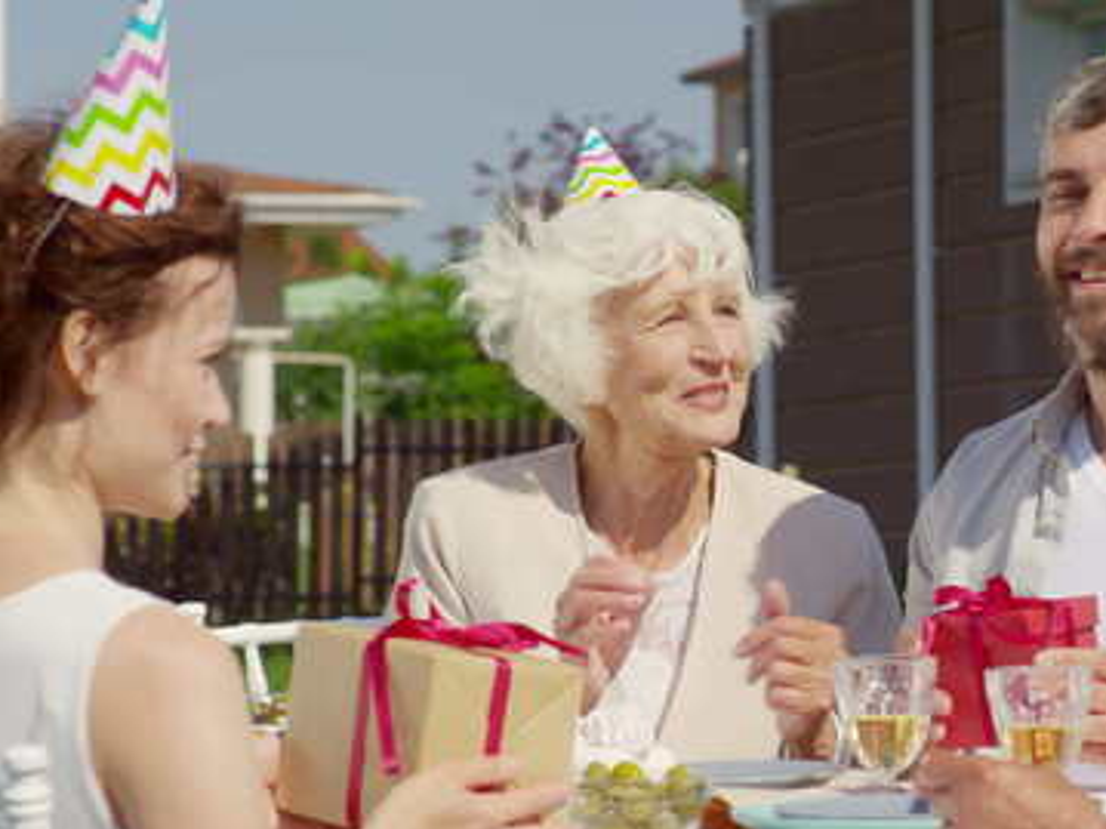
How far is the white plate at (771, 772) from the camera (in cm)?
340.4
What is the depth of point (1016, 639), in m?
3.186
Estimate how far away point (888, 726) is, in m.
3.031
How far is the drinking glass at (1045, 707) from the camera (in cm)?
295.5
